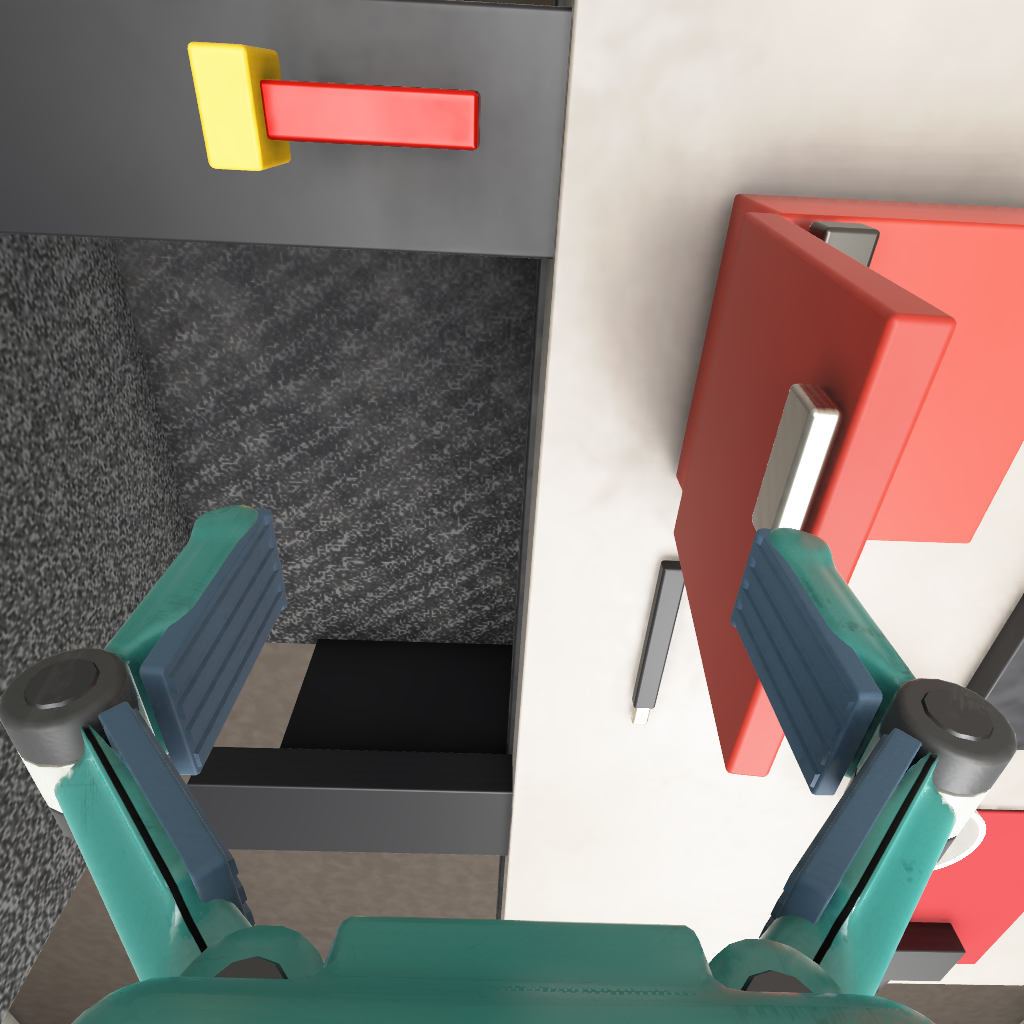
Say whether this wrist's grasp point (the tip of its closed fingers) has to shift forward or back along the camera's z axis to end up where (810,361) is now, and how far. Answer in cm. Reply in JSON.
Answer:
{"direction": "forward", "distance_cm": 3.4}

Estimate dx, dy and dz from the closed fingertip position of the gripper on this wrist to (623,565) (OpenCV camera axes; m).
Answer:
(0.071, 0.023, 0.278)

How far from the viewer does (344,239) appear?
31.7 centimetres

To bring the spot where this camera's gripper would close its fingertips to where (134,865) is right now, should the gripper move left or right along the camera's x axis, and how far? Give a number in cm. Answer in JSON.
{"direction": "left", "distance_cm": 4.3}

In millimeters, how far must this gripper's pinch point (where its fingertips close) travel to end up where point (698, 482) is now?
169

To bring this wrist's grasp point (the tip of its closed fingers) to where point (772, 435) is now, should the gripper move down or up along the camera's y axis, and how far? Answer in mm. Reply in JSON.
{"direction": "up", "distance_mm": 34}

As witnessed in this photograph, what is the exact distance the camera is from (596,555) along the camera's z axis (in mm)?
410

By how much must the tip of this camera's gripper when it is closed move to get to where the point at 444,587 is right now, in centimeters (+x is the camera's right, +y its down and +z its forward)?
(-7.3, 7.0, 55.8)

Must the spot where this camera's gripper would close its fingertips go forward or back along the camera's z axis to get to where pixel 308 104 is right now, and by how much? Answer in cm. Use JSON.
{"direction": "forward", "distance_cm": 8.6}

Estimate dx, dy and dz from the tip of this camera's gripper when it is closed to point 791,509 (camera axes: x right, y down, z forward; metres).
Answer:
(0.069, -0.012, 0.024)

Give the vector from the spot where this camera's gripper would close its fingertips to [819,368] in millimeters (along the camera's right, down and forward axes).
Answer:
(77, -47, 27)

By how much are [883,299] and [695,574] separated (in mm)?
152

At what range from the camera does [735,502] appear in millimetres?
225

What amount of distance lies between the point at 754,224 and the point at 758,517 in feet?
0.391

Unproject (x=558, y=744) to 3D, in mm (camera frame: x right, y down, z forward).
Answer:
(37, 183, 510)

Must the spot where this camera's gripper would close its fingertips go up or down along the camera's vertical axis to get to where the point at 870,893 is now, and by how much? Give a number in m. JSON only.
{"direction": "down", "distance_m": 0.032}

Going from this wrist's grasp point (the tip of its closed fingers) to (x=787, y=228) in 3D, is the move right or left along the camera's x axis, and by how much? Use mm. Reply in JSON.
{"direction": "right", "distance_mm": 92}

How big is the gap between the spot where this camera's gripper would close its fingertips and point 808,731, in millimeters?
62

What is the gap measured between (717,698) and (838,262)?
0.143 meters

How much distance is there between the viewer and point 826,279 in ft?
0.537
